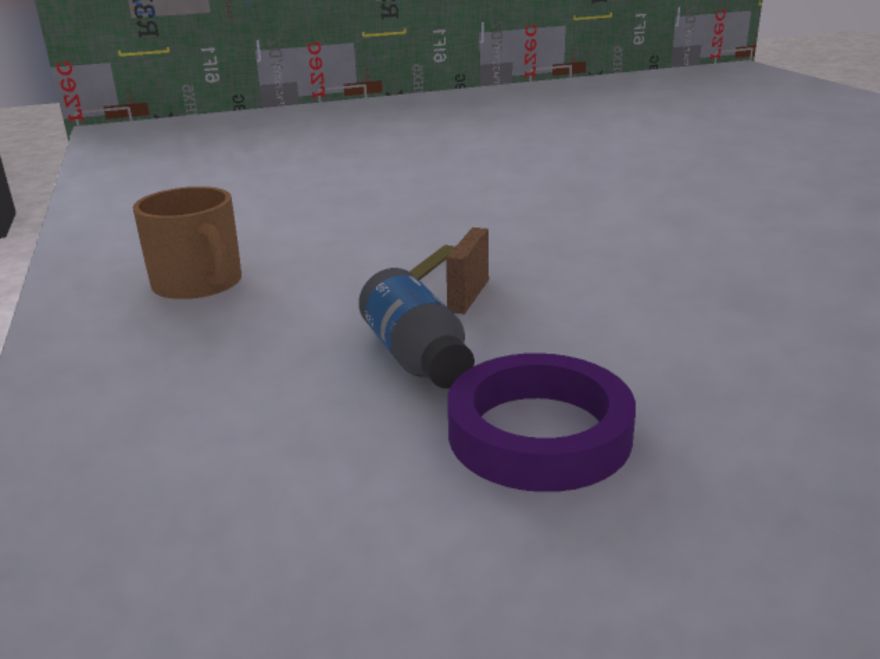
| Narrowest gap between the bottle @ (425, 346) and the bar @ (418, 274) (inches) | 2.8 inches |
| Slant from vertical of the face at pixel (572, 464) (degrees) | 0 deg |
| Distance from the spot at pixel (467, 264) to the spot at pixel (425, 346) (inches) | 4.6 inches |
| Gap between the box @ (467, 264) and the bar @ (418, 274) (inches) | 1.5 inches |
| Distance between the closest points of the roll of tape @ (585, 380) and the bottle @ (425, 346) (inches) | 0.2 inches |
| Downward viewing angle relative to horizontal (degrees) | 28 deg |
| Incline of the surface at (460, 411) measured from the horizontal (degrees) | 1 deg |
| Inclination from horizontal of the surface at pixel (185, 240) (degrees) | 89 deg |
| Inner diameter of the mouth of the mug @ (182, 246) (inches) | 2.6 inches |
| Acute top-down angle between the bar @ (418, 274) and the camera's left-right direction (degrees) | 62 deg |
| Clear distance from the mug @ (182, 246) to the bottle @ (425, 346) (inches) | 4.7 inches |
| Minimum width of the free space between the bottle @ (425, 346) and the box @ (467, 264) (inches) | 0.9 inches |
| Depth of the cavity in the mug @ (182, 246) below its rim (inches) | 2.6 inches |
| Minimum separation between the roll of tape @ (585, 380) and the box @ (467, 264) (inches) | 4.2 inches |
